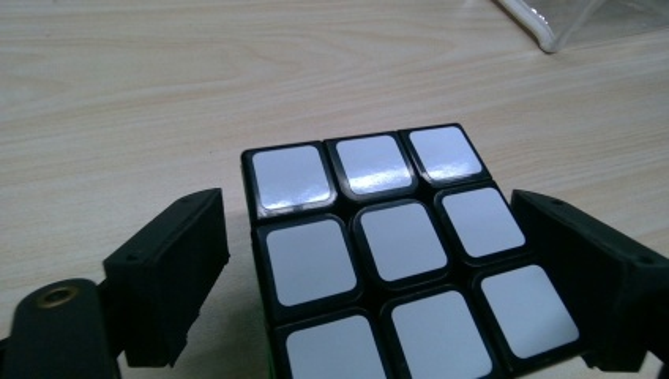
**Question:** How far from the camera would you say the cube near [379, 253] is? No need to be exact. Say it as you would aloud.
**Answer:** six centimetres

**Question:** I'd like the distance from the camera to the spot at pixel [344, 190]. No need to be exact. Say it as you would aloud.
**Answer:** seven centimetres

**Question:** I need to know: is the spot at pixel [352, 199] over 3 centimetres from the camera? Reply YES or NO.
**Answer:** YES

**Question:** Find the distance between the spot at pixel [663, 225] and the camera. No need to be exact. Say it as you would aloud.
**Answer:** fifteen centimetres

